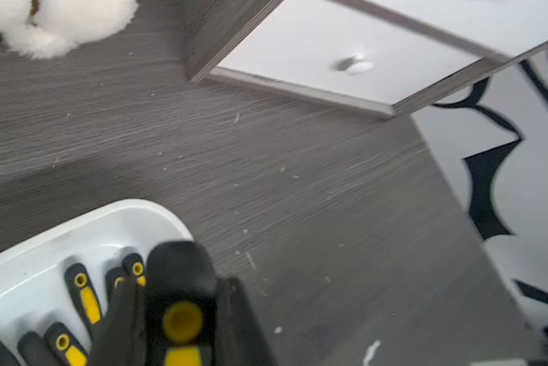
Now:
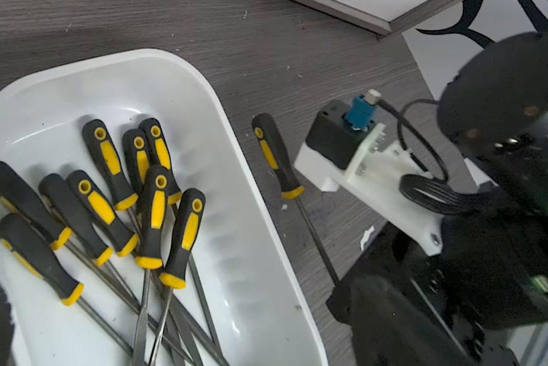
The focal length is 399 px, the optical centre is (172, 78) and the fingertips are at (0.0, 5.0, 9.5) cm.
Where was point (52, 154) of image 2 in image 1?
[35, 303]
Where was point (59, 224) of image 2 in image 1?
out of view
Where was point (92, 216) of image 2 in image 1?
out of view
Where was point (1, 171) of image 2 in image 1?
out of view
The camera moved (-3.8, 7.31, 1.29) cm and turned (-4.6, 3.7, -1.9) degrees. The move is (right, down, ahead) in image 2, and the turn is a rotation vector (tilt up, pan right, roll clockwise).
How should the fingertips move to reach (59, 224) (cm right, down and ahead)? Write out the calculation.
In image 1: out of view, so can't triangulate
Depth ≈ 23.8 cm
Right of the camera ≈ -6.7 cm
Down from the camera ≈ 8.2 cm
Offset = (right, down, depth) − fingertips = (-6.7, 8.2, 23.8) − (0.0, 5.0, 9.5) = (-6.7, 3.2, 14.3) cm
Would closing now pinch that exact spot? no
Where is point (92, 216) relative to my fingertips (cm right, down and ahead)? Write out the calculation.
In image 1: out of view, so can't triangulate
Depth ≈ 25.2 cm
Right of the camera ≈ -5.1 cm
Down from the camera ≈ 8.2 cm
Offset = (right, down, depth) − fingertips = (-5.1, 8.2, 25.2) − (0.0, 5.0, 9.5) = (-5.1, 3.2, 15.7) cm
Would closing now pinch that exact spot? no
